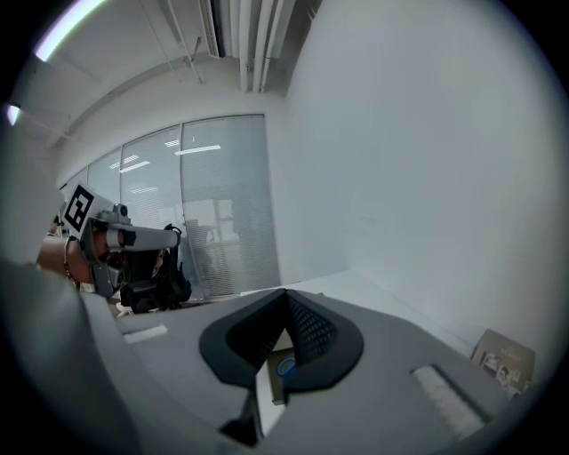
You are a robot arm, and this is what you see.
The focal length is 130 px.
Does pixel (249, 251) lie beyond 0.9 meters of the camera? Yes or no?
yes
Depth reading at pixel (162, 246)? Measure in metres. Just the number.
0.15
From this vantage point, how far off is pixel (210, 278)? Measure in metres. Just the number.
1.50
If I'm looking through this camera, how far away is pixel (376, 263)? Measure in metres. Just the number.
0.50
